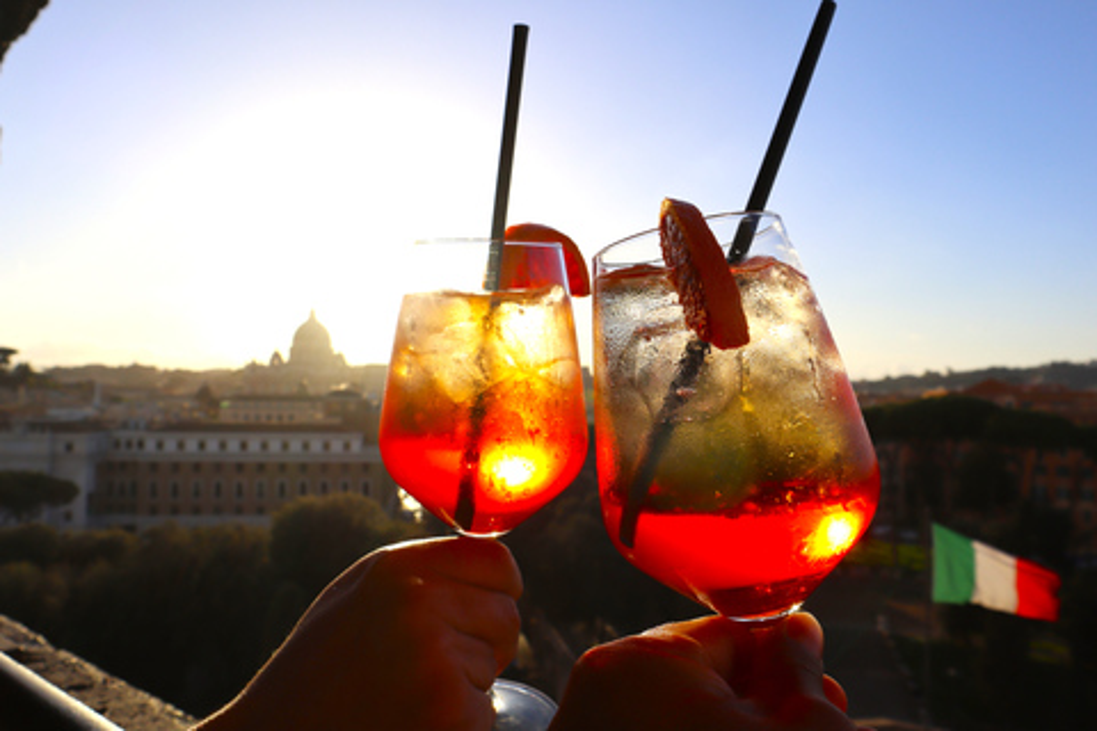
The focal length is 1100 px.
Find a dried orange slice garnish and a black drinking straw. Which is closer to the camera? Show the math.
Dried orange slice garnish: pixel (702, 277), depth ≈ 32.1 cm
Black drinking straw: pixel (494, 263), depth ≈ 44.8 cm
Depths: 32.1 < 44.8
Answer: dried orange slice garnish
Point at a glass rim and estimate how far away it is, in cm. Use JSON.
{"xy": [709, 218], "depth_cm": 35.6}
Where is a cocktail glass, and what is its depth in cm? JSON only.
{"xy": [727, 432], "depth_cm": 32.6}
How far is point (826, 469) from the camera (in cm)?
32.5
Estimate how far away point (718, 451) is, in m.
0.326
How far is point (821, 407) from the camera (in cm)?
33.2
